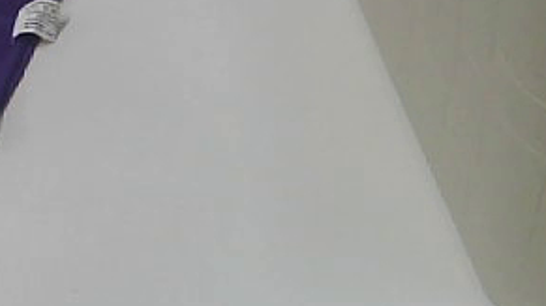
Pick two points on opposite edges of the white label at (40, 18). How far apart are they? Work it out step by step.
Physical span ≈ 2.8 cm
Edges: (17, 15), (64, 22)
Span in pixels = √((64 - 17)² + (22 - 15)²) = 48 px
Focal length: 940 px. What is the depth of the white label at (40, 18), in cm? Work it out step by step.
Distance = focal length × physical span / span in pixels = 940 × 2.8 / 48 = 54.8 cm
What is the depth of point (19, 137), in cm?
51.7
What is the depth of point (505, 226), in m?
0.399
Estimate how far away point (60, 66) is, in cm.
55.4
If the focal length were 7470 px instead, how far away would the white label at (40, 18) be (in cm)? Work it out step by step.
Distance = focal length × physical span / span in pixels = 7470 × 2.8 / 48 = 435.8 cm
